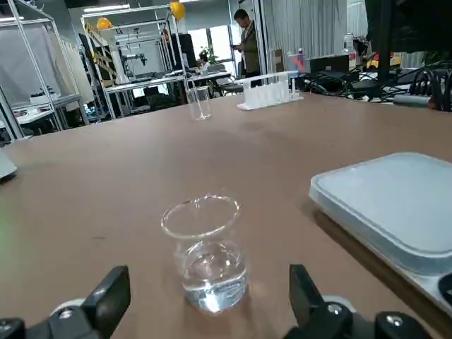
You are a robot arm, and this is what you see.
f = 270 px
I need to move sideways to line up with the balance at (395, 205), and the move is 151 millimetres right.
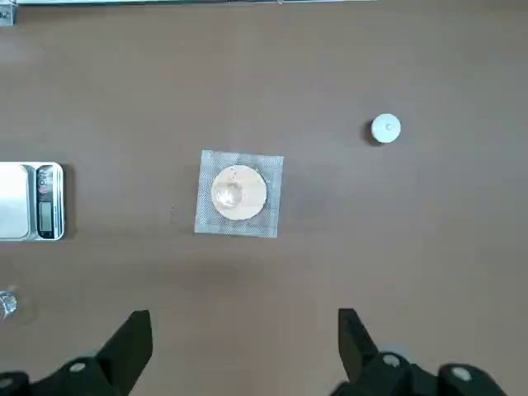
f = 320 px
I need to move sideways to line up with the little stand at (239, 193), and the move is 30 millimetres left.
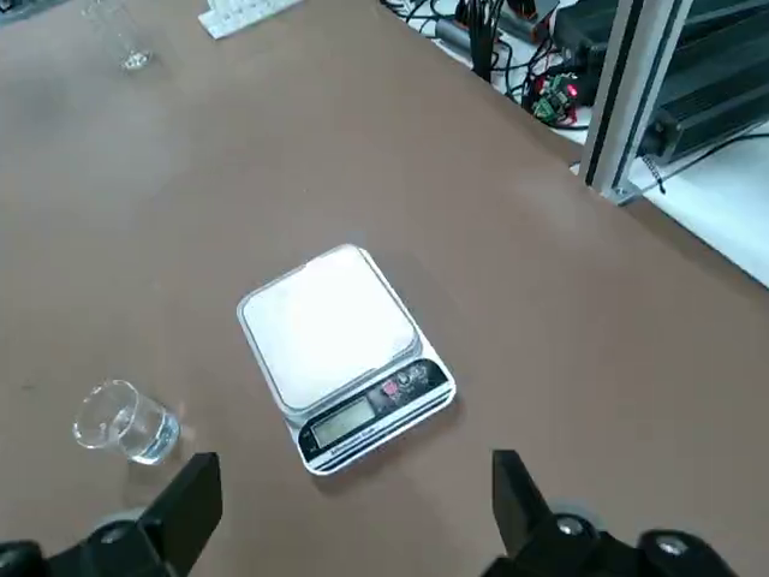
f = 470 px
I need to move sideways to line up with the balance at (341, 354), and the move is 33 millimetres left.
